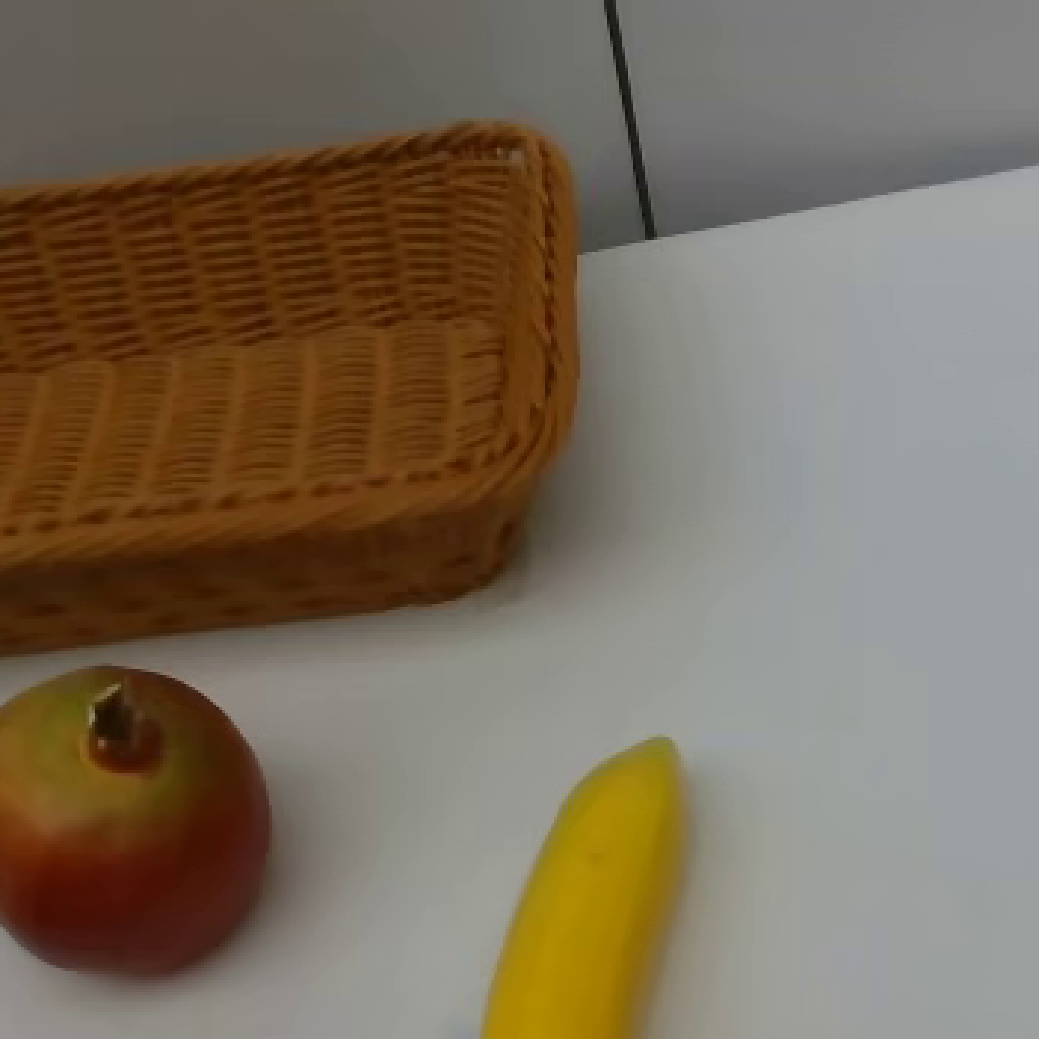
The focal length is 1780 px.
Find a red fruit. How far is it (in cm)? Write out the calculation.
Pixel: (111, 821)
Edge pixels: (111, 667), (111, 969)
Span in the image = 969 - 667 = 302 px
True span ≈ 7.2 cm
Depth = focal length * true span / span in the image = 1780 * 7.2 / 302 = 42.4 cm
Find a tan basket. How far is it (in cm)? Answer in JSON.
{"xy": [270, 386], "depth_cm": 62.1}
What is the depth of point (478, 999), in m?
0.441
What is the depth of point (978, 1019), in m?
0.420
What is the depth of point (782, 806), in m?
0.471
